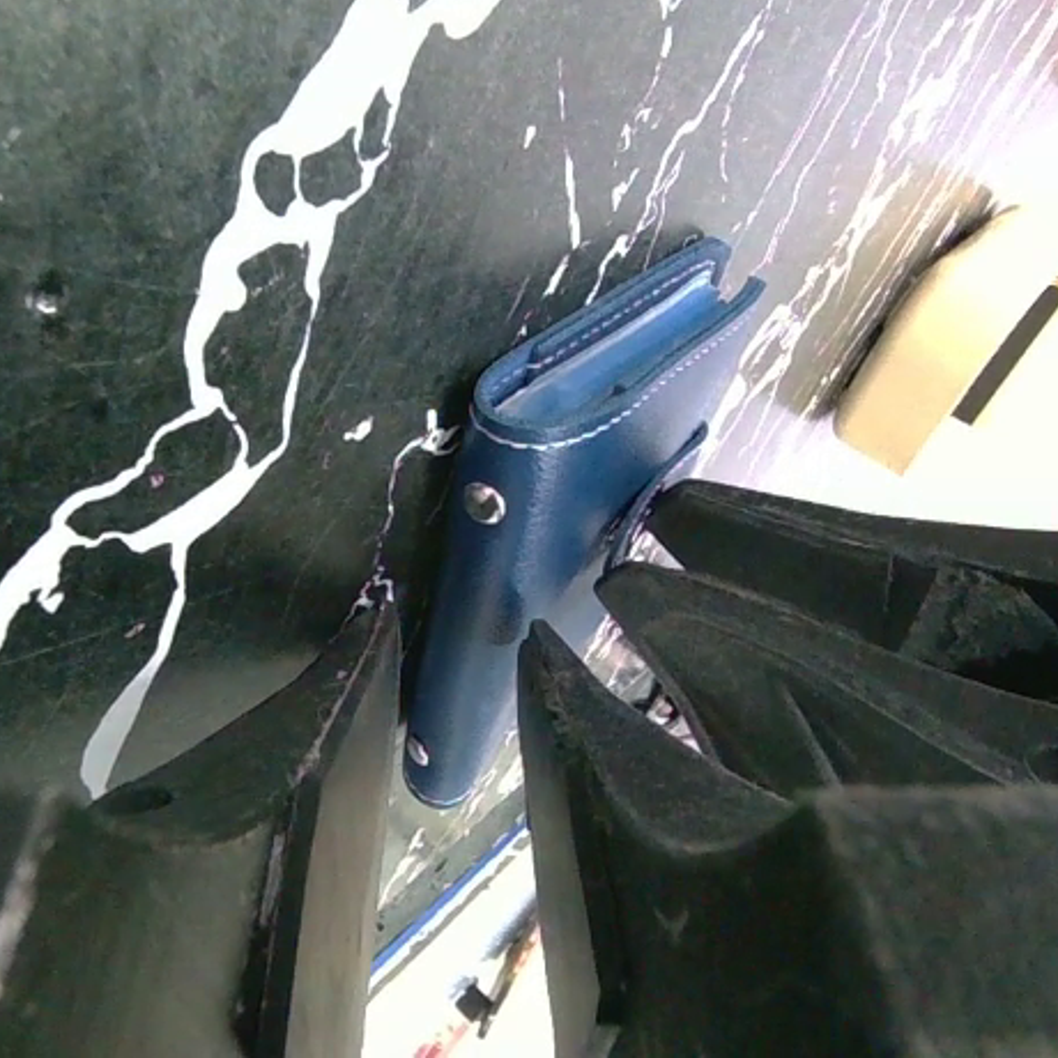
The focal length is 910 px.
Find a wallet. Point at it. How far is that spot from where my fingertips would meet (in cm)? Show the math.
Where the fingertips would meet: at (453, 627), depth ≈ 14.9 cm
Wallet: at (589, 415), depth ≈ 12.8 cm
Forward = object depth - fingertip depth = 12.8 - 14.9 = -2.1 cm
Right of the fingertips ≈ 2.0 cm
Down from the fingertips ≈ -3.3 cm
Straight-line distance = sqrt(forward^2 + right^2 + down^2) = sqrt((-2.1)^2 + 2.0^2 + (-3.3)^2) = 4.4 cm
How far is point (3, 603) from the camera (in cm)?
8.1
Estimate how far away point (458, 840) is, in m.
0.339
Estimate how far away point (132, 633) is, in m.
0.099
